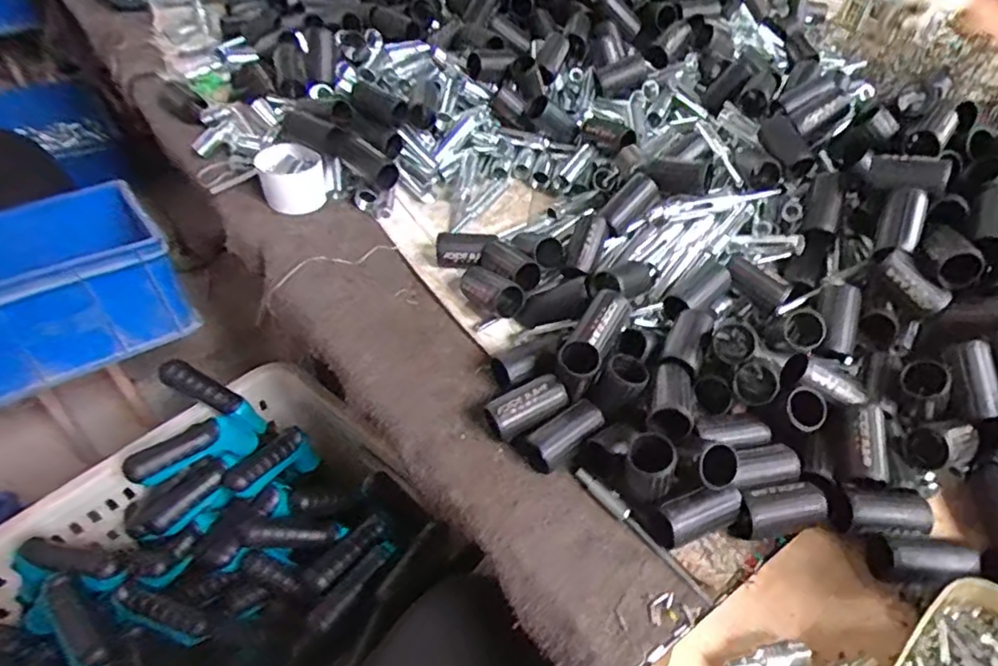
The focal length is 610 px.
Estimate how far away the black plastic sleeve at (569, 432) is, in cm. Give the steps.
Endpoints: (529, 463), (599, 408)
True size ≈ 6.8 cm
Size in the image = √((599 - 529)² + (463 - 408)²) = 89 px
Depth = focal length · true size / size in the image = 610 · 6.8 / 89 = 46.6 cm
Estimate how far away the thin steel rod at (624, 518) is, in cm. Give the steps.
Endpoints: (578, 468), (712, 603)
True size ≈ 13.5 cm
Size in the image = √((712 - 578)² + (603 - 468)²) = 190 px
Depth = focal length · true size / size in the image = 610 · 13.5 / 190 = 43.3 cm
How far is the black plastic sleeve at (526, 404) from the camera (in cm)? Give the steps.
Endpoints: (489, 427), (563, 384)
True size ≈ 6.7 cm
Size in the image = √((563 - 489)² + (427 - 384)²) = 86 px
Depth = focal length · true size / size in the image = 610 · 6.7 / 86 = 47.5 cm
